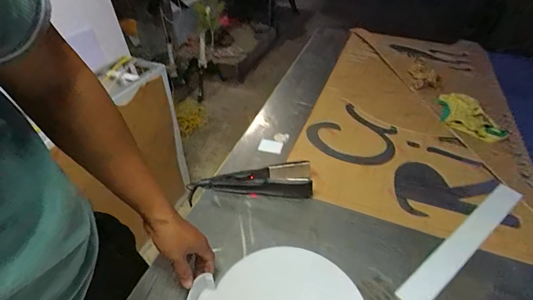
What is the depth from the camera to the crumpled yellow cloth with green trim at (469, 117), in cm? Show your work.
Edges: (438, 102), (509, 131)
Real span parallel to the image plane ≈ 25.5 cm
Apparent span = √((509 − 438)² + (131 − 102)²) = 77 px
Focal length ≈ 300 px
Distance = focal length × real span ÷ apparent span = 300 × 25.5 ÷ 77 = 99.4 cm
